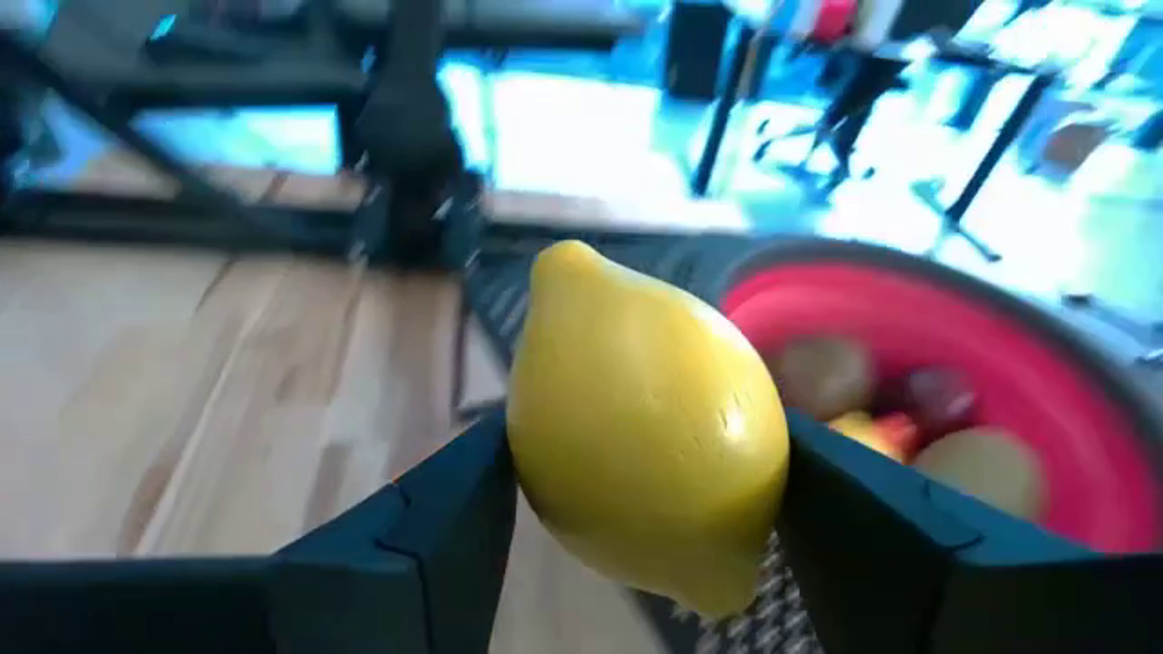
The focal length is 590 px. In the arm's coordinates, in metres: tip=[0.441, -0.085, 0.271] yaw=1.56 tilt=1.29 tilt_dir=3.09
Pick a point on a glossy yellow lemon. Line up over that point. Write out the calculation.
Glossy yellow lemon: pixel (647, 433)
Spot straight below the gripper: (650, 425)
Offset right in the image ≈ -0.006 m
Offset up in the image ≈ -0.021 m
Image right, in the arm's axes = (cos(yaw), sin(yaw)) = (cos(1.56), sin(1.56)) = (0.011, 1.000)
Image up, in the arm's axes = (-sin(yaw), cos(yaw)) = (-1.000, 0.011)
Move = offset right × image right + offset up × image up = -0.006 × (0.011, 1.000) + (-0.021) × (-1.000, 0.011) = (0.021, -0.006) m
Goal = tip + move = (0.441, -0.085) + (0.021, -0.006) = (0.462, -0.091) m
Distance to move = √(0.021² + (-0.006)²) = 0.022 m
Lined up already (within 0.02 m)? 0.022 ≥ 0.02, so no
